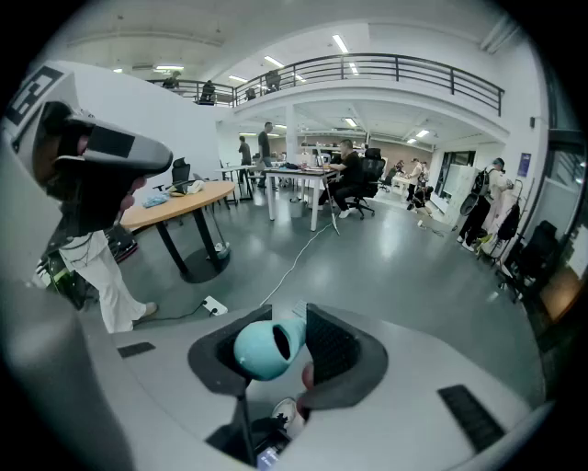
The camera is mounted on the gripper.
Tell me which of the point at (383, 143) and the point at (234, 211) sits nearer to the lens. The point at (234, 211)
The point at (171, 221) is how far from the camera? About 214 cm
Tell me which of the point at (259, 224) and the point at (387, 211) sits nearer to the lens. The point at (259, 224)
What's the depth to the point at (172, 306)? About 84 cm
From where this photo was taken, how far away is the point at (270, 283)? About 114 cm
